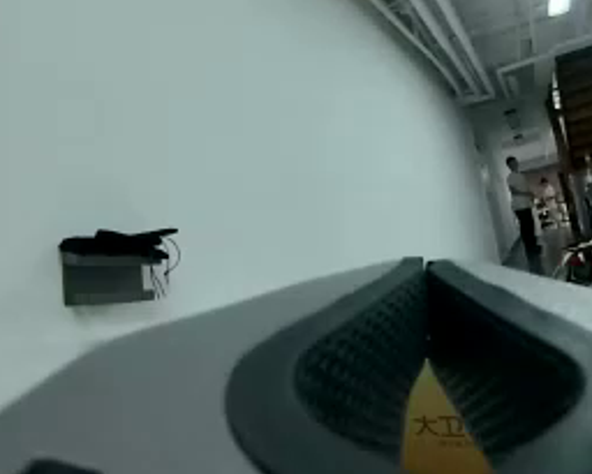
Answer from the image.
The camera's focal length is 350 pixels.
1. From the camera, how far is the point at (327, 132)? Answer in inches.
57.1in or so.
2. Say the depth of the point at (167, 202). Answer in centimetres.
Estimated at 88.4cm.
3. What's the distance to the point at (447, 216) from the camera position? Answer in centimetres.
Estimated at 261.8cm.
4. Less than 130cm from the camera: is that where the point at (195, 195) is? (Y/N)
Y.
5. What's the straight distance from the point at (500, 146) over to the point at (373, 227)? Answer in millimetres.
Close to 3204mm.
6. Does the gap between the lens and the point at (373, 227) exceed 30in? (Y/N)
Y.
